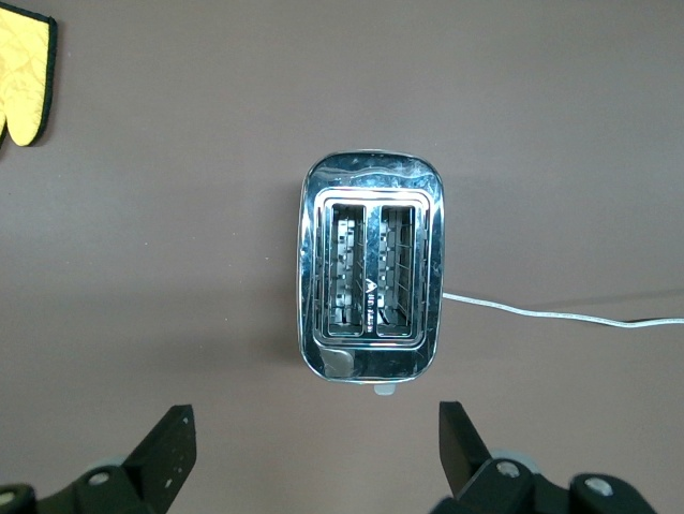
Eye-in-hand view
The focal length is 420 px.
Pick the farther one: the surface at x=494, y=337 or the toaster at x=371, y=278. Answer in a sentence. The surface at x=494, y=337 is farther.
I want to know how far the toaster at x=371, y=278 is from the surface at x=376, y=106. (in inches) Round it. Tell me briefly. Straight line: 12 inches.
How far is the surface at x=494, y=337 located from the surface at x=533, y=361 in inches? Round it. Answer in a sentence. It comes to 3 inches.
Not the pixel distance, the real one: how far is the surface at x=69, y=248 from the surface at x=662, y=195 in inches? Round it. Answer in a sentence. That's roughly 35 inches.
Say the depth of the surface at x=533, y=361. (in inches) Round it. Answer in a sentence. Its depth is about 25 inches.
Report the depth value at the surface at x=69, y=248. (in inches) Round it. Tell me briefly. Estimated at 24 inches.
